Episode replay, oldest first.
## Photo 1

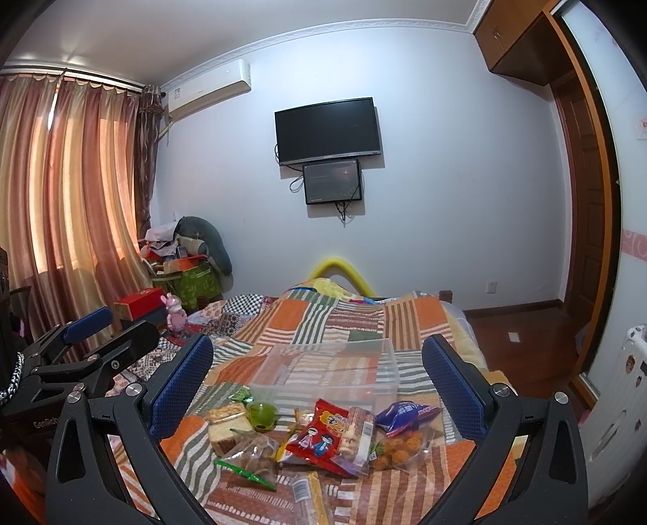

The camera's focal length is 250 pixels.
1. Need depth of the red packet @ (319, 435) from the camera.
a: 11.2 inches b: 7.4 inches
a
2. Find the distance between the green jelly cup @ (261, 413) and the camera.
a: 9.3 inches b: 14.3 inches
b
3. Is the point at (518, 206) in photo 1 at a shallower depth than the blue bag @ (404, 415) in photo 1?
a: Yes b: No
b
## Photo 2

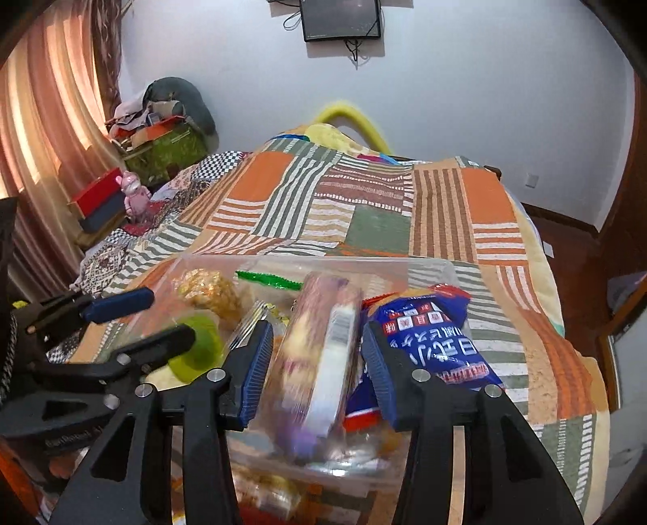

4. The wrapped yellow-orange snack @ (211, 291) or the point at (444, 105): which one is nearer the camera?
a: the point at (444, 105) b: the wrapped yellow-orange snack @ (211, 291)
b
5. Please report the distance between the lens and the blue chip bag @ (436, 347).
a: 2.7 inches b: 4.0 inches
b
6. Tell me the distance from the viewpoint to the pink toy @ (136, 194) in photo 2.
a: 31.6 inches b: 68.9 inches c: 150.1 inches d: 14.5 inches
a
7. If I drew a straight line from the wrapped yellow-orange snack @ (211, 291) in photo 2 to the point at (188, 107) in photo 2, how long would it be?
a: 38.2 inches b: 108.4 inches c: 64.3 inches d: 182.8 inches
c
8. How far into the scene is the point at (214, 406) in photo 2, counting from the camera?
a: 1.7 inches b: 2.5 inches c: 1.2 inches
b
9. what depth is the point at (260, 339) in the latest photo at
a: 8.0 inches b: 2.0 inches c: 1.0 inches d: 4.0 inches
d
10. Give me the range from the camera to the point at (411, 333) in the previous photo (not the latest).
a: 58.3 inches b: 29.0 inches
b
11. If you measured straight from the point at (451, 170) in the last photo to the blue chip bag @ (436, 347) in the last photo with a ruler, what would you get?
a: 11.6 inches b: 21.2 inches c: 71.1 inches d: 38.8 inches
b
